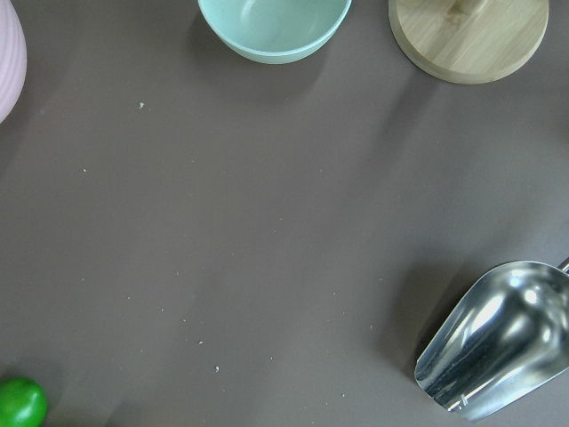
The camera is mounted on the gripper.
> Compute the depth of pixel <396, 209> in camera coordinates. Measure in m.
Looks like 0.379 m.
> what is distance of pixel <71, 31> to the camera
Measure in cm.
That's 40.8 cm.
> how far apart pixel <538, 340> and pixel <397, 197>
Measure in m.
It's about 0.163 m.
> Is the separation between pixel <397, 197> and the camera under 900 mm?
yes
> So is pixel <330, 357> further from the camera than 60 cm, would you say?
no
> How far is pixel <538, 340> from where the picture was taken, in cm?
The camera is 33.4 cm from pixel <538, 340>.
